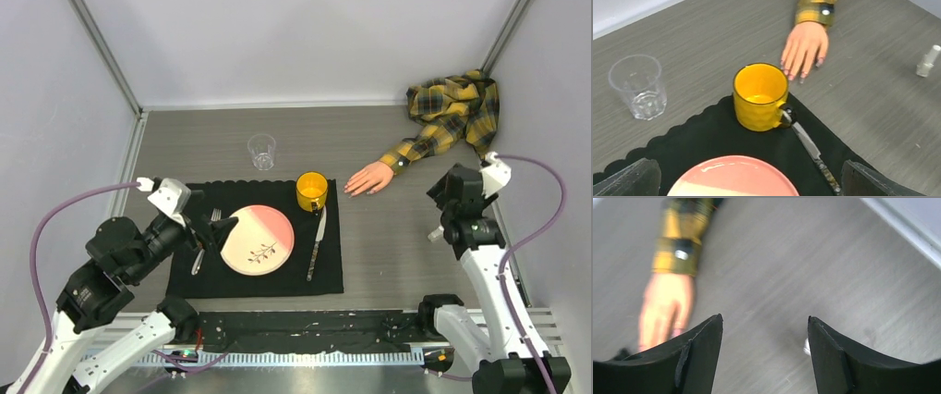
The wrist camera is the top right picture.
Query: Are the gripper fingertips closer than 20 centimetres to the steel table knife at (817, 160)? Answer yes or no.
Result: no
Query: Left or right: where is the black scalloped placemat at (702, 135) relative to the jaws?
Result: left
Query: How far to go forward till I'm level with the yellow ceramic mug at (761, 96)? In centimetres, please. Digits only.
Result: 33.3
